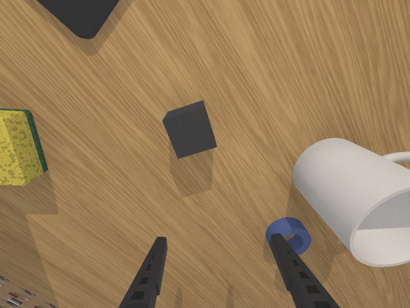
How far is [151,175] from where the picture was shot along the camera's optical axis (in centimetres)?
22.2

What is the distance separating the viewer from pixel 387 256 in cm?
16.3

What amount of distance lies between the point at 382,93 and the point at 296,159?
0.103m

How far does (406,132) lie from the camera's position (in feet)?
0.701

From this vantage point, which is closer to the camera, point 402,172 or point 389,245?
point 402,172

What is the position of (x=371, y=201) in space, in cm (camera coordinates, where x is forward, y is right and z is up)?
(13.5, 11.5, -3.2)

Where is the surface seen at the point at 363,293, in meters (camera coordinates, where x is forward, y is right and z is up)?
(0.328, 0.267, -0.234)

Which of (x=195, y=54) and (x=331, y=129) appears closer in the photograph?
(x=195, y=54)

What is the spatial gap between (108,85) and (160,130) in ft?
0.204

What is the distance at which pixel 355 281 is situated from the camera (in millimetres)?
314

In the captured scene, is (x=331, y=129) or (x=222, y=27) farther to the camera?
(x=331, y=129)

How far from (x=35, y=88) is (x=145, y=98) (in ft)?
0.326

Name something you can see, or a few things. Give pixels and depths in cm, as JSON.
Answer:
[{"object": "cube", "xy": [189, 130], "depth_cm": 16.4}, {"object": "mug", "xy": [354, 193], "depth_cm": 14.7}]

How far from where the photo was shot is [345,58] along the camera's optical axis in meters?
0.181

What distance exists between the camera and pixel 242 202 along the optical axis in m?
0.242

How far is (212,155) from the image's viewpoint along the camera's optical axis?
21.5 cm

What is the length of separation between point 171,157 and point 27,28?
0.531 ft

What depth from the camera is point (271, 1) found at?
0.161 metres
